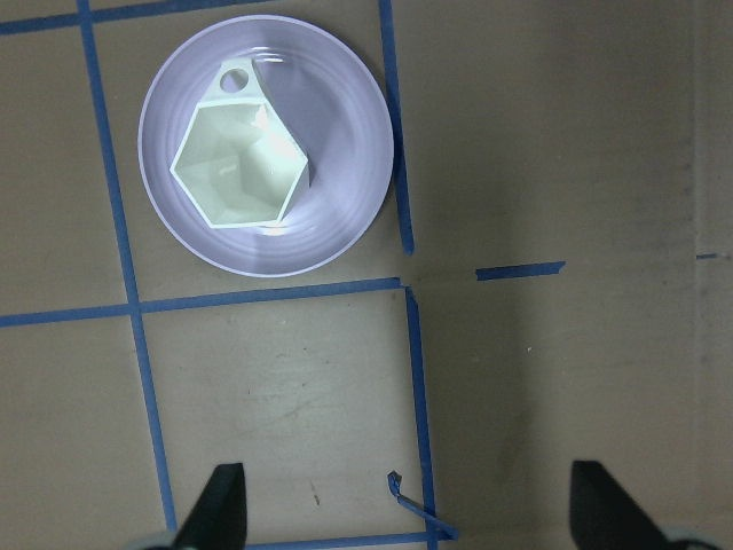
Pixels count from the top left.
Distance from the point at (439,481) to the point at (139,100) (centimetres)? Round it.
~42 cm
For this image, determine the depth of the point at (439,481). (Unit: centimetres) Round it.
The depth is 48 cm.
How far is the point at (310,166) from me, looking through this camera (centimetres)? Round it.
43 cm or so.
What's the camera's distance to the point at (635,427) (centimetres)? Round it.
Around 46 cm.
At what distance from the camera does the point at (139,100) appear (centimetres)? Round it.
Roughly 43 cm from the viewpoint.
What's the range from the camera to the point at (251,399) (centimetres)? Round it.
I'd say 47 cm.
